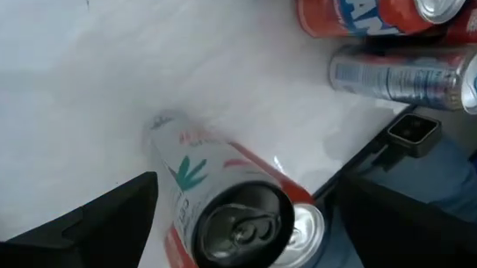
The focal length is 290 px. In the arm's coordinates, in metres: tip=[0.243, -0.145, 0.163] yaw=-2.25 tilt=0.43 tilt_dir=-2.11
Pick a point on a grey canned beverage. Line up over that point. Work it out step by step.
Grey canned beverage: pixel (232, 210)
Where the gripper would land: (153, 106)
Gap right in the image ≈ 0.003 m
Gap up in the image ≈ -0.022 m
Image right, in the arm's axes = (cos(yaw), sin(yaw)) = (cos(-2.25), sin(-2.25)) = (-0.628, -0.778)
Image up, in the arm's axes = (-sin(yaw), cos(yaw)) = (0.778, -0.628)
Move = gap right · image right + gap up · image up = 0.003 · (-0.628, -0.778) + (-0.022) · (0.778, -0.628) = (-0.019, 0.011) m
New position = tip + move = (0.243, -0.145) + (-0.019, 0.011) = (0.224, -0.134) m
Distance to move = √((-0.019)² + 0.011²) = 0.022 m
Lined up before the move (within 0.02 m)? 0.022 ≥ 0.02, so no
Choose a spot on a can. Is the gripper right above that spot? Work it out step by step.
Can: pixel (379, 3)
Where the gripper would land: (153, 106)
Gap right in the image ≈ 0.141 m
Gap up in the image ≈ 0.080 m
Image right, in the arm's axes = (cos(yaw), sin(yaw)) = (cos(-2.25), sin(-2.25)) = (-0.628, -0.778)
Image up, in the arm's axes = (-sin(yaw), cos(yaw)) = (0.778, -0.628)
Move = gap right · image right + gap up · image up = 0.141 · (-0.628, -0.778) + 0.080 · (0.778, -0.628) = (-0.026, -0.160) m
New position = tip + move = (0.243, -0.145) + (-0.026, -0.160) = (0.217, -0.305) m
Distance to move = √((-0.026)² + (-0.160)²) = 0.162 m
Lined up (within 0.02 m)? 0.162 ≥ 0.02, so no
